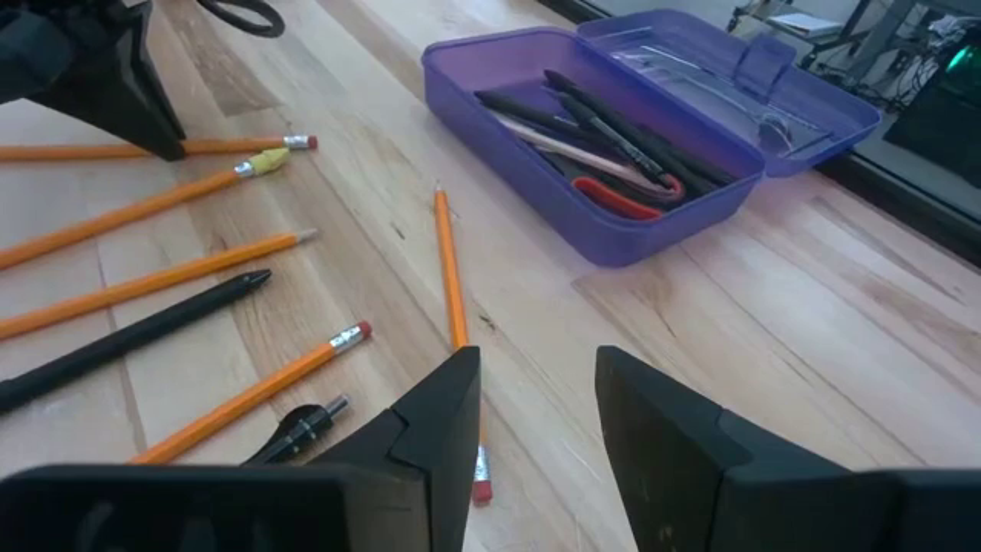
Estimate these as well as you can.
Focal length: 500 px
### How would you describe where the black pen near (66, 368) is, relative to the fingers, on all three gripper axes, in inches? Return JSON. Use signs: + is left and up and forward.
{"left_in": 7.0, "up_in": -1.8, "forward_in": 2.9}

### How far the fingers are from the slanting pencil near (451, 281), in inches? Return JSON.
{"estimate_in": 5.7}

